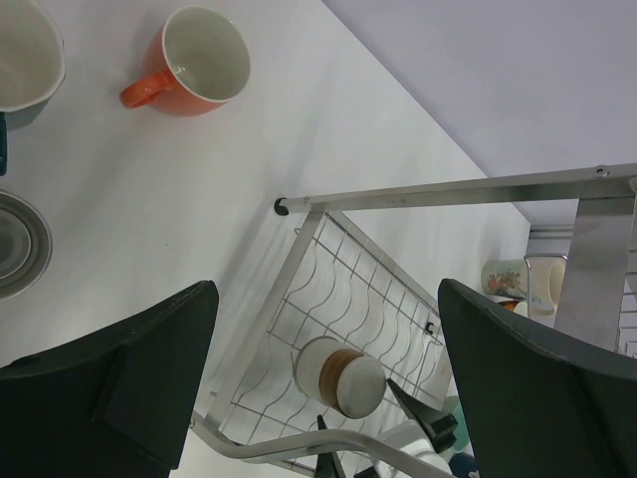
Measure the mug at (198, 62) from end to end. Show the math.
Actual span ≈ 10.7 cm
Opposite edges: (168, 113), (225, 19)
Span in pixels = sqrt((225 - 168)^2 + (113 - 19)^2) = 110 px
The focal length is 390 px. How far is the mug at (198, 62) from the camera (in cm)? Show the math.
Depth = focal length * actual span / span in pixels = 390 * 10.7 / 110 = 37.9 cm
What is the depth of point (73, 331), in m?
0.355
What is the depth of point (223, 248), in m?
0.453
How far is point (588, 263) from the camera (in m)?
0.224
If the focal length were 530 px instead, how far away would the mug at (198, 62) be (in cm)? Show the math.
Depth = focal length * actual span / span in pixels = 530 * 10.7 / 110 = 51.6 cm
